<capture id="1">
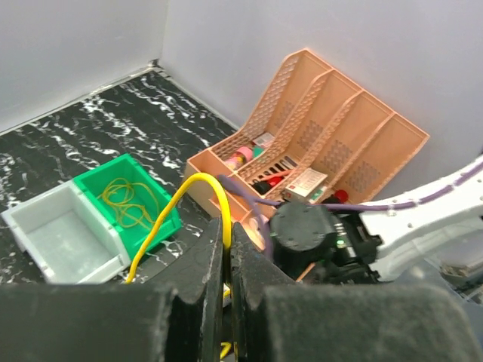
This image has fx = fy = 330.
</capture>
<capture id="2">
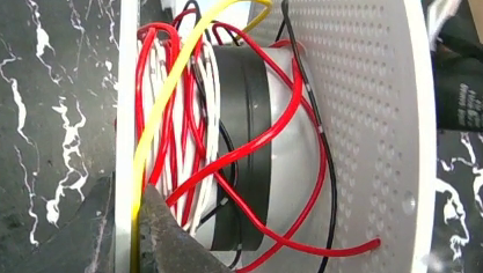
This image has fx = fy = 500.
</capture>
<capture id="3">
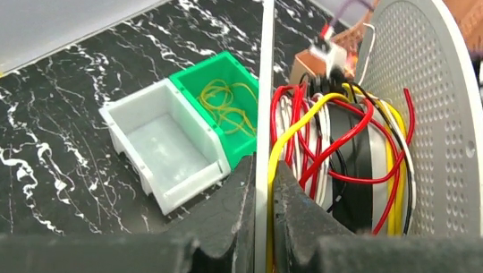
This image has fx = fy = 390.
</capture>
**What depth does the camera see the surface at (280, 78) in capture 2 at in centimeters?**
17.5

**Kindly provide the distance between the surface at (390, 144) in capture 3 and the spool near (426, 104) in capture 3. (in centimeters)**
2.3

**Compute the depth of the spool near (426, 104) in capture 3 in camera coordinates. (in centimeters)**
14.2

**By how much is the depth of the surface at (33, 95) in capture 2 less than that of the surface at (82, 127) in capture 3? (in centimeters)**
22.6

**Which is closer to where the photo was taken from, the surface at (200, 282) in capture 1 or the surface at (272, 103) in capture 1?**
surface at (200, 282) in capture 1

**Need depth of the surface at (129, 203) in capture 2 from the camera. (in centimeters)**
10.3

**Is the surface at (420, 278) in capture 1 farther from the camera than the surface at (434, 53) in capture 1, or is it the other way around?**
surface at (420, 278) in capture 1

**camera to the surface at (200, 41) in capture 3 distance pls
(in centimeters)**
81.0

